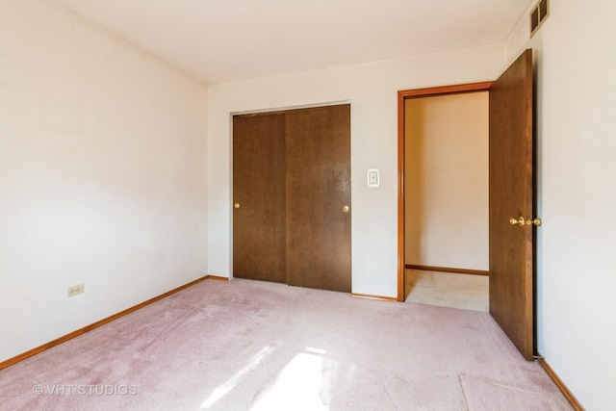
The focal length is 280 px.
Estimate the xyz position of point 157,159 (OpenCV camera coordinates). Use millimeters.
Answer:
(-1620, -497, 3057)

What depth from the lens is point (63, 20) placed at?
7.20 feet

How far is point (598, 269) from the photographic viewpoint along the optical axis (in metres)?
1.37

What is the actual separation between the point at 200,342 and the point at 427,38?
3.25 m

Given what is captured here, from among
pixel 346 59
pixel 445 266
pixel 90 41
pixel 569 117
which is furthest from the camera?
pixel 445 266

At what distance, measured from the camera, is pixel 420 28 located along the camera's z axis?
8.00 feet

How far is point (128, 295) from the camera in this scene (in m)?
2.75

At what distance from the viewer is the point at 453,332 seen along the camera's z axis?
7.77 ft

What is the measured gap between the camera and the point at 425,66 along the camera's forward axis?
9.59ft

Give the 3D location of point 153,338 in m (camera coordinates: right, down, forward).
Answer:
(-1.23, 1.06, 2.26)

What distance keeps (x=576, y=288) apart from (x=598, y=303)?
0.66 feet

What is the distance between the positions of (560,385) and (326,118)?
2934mm

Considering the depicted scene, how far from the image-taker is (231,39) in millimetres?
2611

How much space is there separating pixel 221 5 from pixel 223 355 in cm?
256

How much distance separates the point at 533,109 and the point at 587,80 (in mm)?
568

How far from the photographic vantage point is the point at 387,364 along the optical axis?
1923mm

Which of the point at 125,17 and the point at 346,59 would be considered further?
the point at 346,59

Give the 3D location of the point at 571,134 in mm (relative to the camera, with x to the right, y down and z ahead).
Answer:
(1480, -400, 1598)

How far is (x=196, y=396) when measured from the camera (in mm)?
1618

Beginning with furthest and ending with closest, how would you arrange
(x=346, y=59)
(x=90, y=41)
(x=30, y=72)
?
(x=346, y=59)
(x=90, y=41)
(x=30, y=72)

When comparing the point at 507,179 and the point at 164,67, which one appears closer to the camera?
the point at 507,179

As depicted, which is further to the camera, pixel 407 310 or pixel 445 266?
pixel 445 266

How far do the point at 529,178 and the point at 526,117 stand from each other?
41 cm
